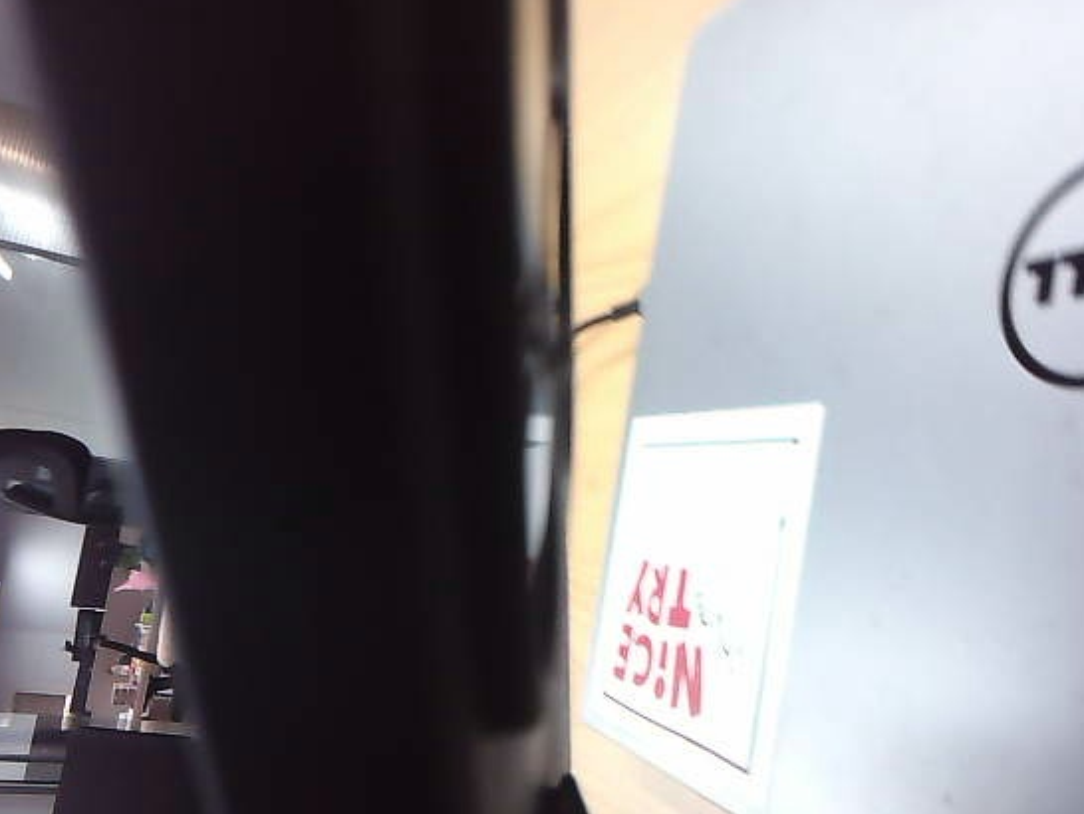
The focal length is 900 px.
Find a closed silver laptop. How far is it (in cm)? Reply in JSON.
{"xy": [983, 586], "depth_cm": 15.5}
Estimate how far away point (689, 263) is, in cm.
27.1
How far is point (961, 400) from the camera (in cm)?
16.6
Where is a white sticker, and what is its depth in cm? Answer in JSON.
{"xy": [705, 598], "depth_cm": 23.0}
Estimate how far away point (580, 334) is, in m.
0.394
